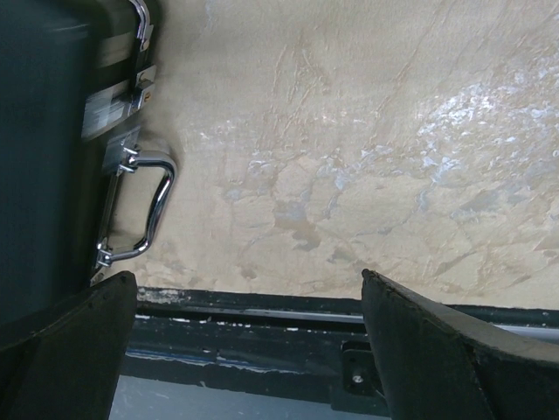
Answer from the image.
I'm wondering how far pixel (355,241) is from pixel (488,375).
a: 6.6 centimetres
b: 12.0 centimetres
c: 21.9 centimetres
c
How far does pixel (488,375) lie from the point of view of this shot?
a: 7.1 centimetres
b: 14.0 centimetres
a
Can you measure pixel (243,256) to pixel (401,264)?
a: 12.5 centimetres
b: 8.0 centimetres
a
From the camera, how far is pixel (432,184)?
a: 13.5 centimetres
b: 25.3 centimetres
b
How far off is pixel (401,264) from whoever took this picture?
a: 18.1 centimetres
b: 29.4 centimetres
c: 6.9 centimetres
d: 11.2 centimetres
b
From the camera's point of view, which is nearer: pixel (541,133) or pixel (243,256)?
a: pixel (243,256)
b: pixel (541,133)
b
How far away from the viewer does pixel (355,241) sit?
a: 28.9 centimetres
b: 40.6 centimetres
a
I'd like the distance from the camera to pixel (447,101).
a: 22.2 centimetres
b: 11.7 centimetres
a
